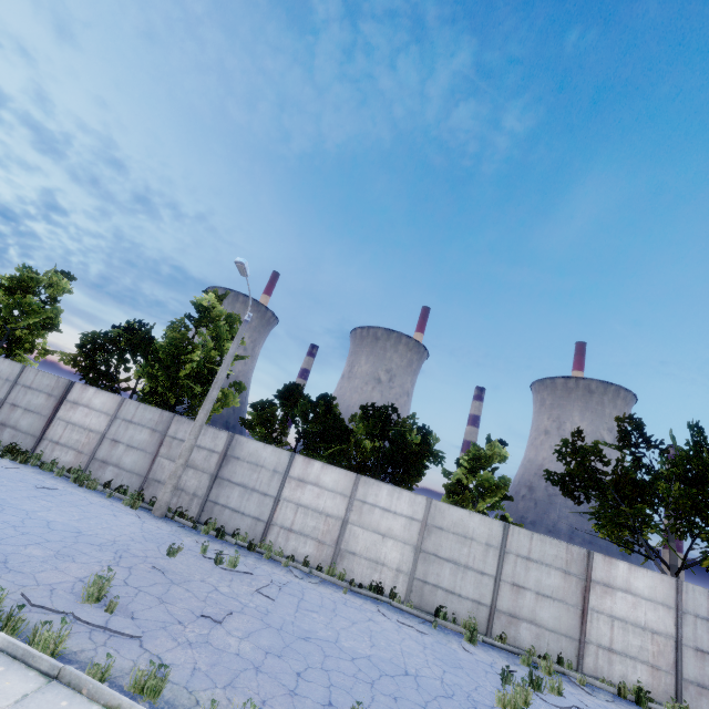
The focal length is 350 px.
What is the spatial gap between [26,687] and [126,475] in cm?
1254

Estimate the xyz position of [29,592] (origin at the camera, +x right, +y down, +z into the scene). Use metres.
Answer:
(-5.52, 4.03, 6.02)

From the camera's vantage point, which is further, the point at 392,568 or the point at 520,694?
the point at 392,568

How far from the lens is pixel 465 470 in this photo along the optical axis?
19.2 m

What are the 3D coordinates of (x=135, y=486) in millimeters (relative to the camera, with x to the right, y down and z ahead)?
(-9340, 5651, 15133)

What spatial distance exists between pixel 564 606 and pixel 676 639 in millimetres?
3493

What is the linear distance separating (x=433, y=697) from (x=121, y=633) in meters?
6.07

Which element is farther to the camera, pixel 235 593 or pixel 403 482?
pixel 403 482

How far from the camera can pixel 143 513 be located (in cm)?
1295

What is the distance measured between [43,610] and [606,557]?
16.0 m

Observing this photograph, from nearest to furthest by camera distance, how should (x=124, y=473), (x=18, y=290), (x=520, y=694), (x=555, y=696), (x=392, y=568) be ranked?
(x=520, y=694) < (x=555, y=696) < (x=392, y=568) < (x=124, y=473) < (x=18, y=290)

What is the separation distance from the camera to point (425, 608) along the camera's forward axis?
41.4ft

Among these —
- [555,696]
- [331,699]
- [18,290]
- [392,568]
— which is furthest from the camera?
[18,290]

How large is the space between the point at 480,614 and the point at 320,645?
7460 mm

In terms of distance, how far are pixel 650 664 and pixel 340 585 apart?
10.4m

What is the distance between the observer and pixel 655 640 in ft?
38.5

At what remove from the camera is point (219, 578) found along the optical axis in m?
9.52

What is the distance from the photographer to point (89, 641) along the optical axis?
5.46 meters

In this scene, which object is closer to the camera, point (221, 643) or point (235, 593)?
point (221, 643)

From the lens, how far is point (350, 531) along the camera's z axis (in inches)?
542

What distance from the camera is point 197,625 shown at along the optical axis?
22.7 feet

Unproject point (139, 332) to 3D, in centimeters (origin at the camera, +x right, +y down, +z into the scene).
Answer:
(-1436, -144, 2362)

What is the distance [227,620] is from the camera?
24.5 ft
